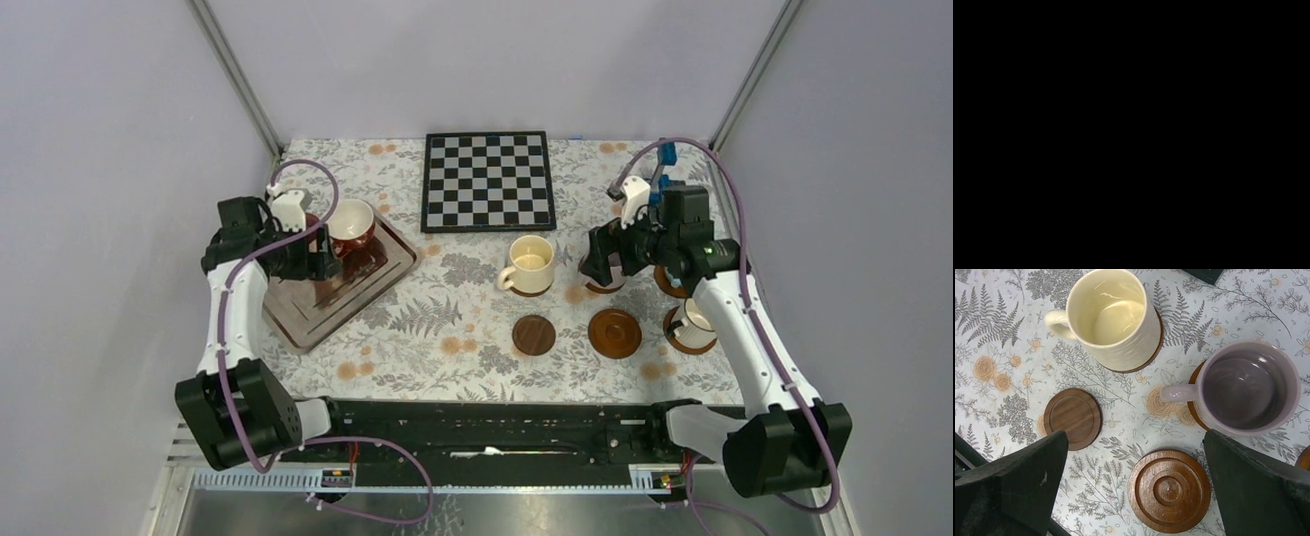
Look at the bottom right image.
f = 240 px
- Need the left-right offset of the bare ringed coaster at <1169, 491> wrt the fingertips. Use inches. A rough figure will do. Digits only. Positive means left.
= -2
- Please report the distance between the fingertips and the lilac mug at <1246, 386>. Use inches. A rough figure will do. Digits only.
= 8
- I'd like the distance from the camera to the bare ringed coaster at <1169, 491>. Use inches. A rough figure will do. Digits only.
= 13
